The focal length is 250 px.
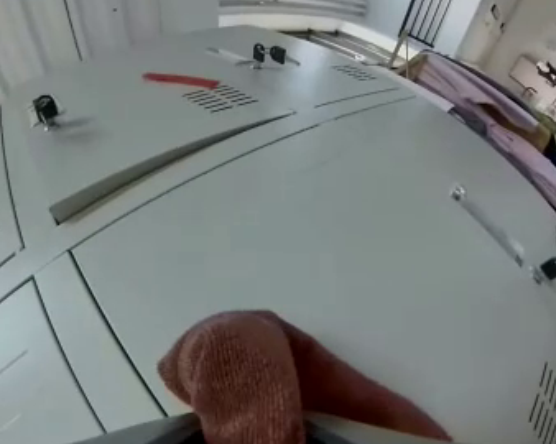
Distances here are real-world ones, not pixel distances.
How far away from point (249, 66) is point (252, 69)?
0.058 feet

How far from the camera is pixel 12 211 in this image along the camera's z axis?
0.143 meters

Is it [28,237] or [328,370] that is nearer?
[328,370]

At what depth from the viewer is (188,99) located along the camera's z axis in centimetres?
27.0

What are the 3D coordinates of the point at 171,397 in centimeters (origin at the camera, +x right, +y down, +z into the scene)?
(-5.0, 8.3, 9.2)

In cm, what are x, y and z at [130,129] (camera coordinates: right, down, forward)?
(-13.7, -9.6, 21.6)

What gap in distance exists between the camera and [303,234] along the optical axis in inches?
6.74

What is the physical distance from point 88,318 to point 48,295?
3.6 cm

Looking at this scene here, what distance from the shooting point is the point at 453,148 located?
322mm

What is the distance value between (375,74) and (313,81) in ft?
0.610

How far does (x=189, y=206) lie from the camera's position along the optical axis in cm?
17.0

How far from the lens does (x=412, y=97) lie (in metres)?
0.422

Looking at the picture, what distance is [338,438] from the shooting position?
0.203 feet

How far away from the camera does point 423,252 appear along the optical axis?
184mm

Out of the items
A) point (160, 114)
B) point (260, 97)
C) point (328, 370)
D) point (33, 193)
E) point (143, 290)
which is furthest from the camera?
point (260, 97)

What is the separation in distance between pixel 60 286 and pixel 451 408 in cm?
25.5

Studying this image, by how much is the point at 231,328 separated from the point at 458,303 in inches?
6.77

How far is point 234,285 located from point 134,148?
0.501 feet

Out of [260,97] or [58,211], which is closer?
[58,211]

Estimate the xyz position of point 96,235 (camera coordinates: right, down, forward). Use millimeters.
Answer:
(-122, 4, 142)

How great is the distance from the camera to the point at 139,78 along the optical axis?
30.8 cm

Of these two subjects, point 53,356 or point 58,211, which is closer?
point 53,356

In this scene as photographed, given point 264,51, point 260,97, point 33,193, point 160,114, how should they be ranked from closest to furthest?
point 33,193
point 160,114
point 260,97
point 264,51
